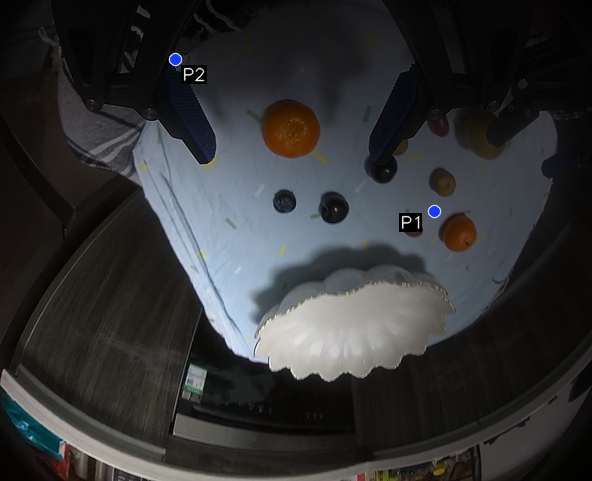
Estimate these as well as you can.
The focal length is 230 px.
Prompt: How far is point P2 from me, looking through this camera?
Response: It's 13.0 cm away.

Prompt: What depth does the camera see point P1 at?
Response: The camera is 22.5 cm from point P1.

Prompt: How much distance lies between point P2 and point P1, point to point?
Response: Estimated: 30.0 cm.

